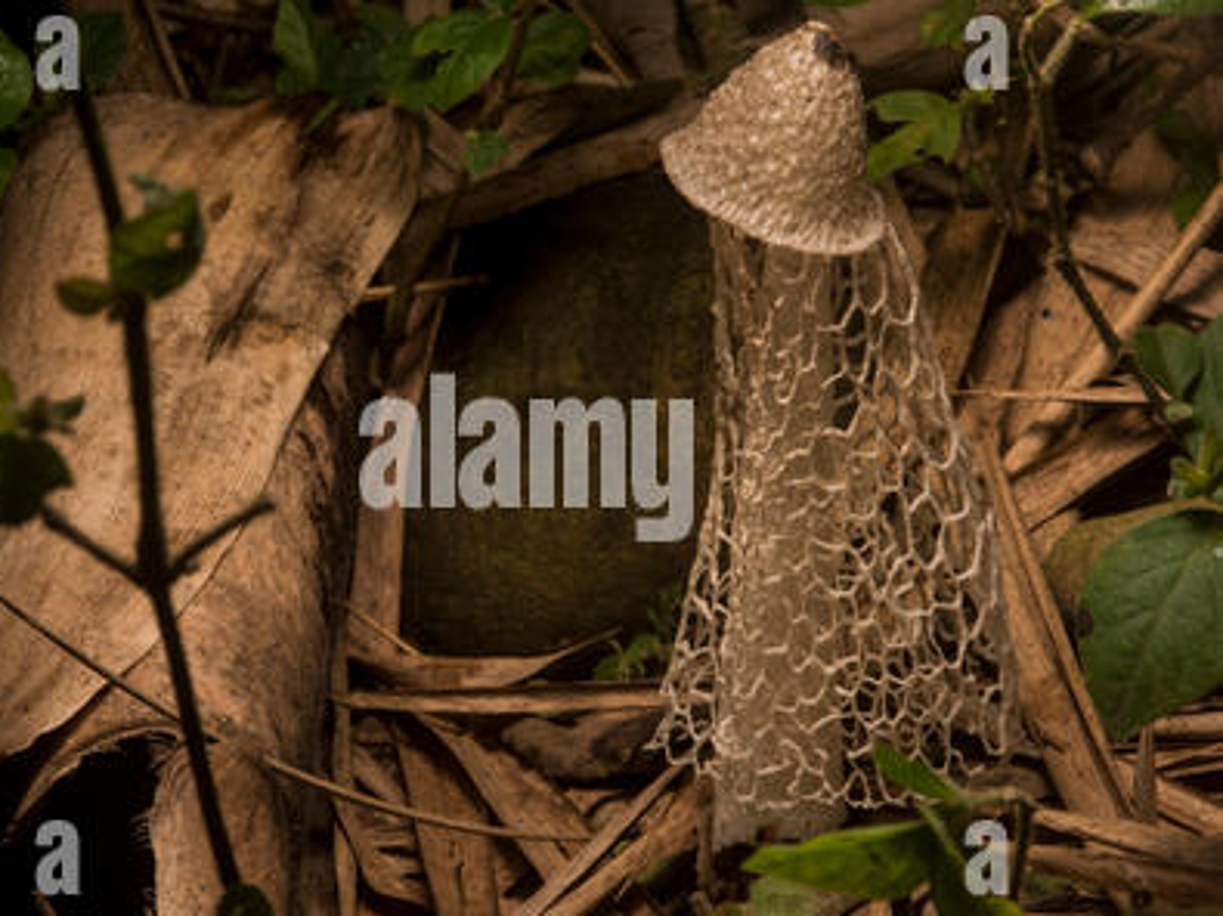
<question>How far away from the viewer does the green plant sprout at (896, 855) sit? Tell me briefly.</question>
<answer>Somewhere near 52.6 cm.</answer>
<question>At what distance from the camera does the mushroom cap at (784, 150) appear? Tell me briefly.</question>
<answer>56.9 cm, roughly.</answer>
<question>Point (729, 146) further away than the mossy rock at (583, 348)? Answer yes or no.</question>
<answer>No</answer>
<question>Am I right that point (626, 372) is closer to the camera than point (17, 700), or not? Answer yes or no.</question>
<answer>No</answer>
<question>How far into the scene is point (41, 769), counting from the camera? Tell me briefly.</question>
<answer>Somewhere near 60.4 cm.</answer>
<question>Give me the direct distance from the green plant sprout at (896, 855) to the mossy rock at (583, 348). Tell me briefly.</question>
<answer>Roughly 25.3 cm in a straight line.</answer>
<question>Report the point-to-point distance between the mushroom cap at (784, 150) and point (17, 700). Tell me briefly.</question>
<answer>22.9 cm</answer>
